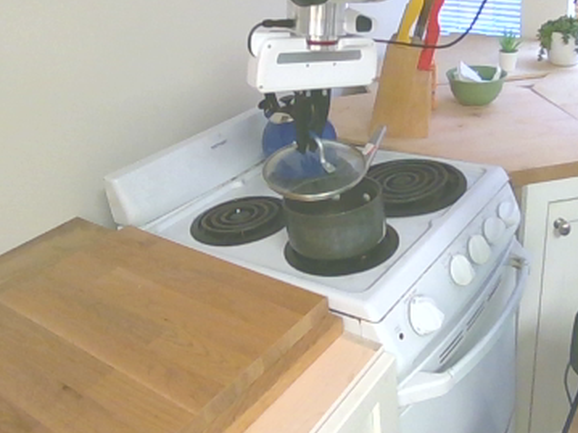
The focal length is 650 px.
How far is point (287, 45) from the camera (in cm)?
88.3
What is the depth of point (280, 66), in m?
0.89
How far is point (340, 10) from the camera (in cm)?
88.3
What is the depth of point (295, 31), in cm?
88.6
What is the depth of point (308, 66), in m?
0.91
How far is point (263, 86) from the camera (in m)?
0.88
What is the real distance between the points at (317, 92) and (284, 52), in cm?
8.6
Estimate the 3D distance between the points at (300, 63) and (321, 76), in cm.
4.0
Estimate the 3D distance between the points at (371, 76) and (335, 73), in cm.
6.3
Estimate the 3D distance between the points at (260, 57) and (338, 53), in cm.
12.6
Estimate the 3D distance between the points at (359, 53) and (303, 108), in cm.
11.7
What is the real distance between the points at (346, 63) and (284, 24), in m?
0.11
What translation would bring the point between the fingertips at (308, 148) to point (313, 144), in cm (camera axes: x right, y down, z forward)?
0.8, -0.7, -0.9
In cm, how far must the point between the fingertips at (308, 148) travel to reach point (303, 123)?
4.8
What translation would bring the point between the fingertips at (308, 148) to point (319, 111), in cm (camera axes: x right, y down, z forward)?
1.7, -5.4, -2.4
